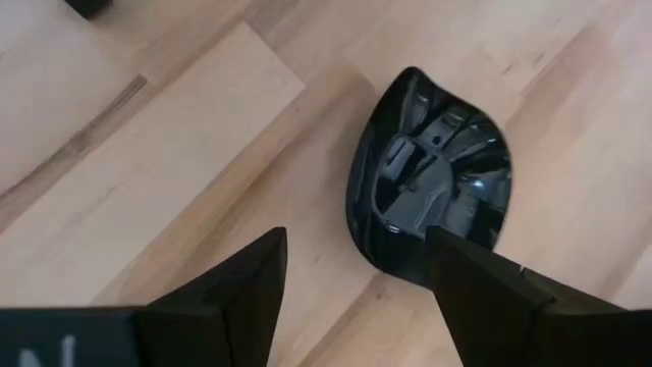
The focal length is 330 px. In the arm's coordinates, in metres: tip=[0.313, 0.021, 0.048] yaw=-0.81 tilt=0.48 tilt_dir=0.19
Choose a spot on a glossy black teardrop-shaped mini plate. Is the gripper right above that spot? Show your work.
Glossy black teardrop-shaped mini plate: at (428, 194)
Where the gripper would land: (319, 230)
Offset right in the picture ≈ 0.041 m
Offset up in the picture ≈ 0.017 m
Picture right, in the arm's axes = (cos(yaw), sin(yaw)) = (cos(-0.81), sin(-0.81)) = (0.689, -0.724)
Picture up, in the arm's axes = (-sin(yaw), cos(yaw)) = (0.724, 0.689)
Move = offset right × picture right + offset up × picture up = 0.041 × (0.689, -0.724) + 0.017 × (0.724, 0.689) = (0.041, -0.018) m
New position = tip + move = (0.313, 0.021) + (0.041, -0.018) = (0.354, 0.003) m
Distance to move = √(0.041² + (-0.018)²) = 0.045 m
Lined up (within 0.02 m)? 0.045 ≥ 0.02, so no
